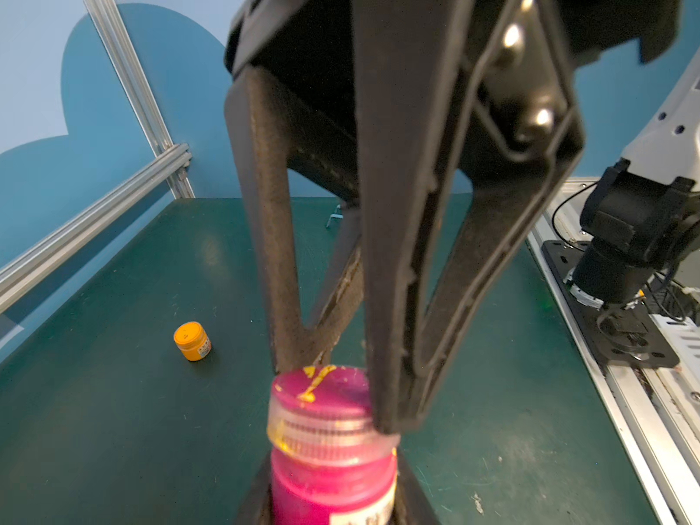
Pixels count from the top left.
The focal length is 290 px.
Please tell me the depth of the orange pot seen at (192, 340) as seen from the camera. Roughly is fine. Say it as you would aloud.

thirty-two centimetres

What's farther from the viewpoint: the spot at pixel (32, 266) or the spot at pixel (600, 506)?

the spot at pixel (32, 266)

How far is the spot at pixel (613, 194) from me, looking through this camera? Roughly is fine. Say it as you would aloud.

thirty-two centimetres

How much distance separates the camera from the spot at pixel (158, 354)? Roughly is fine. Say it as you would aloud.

thirty-four centimetres

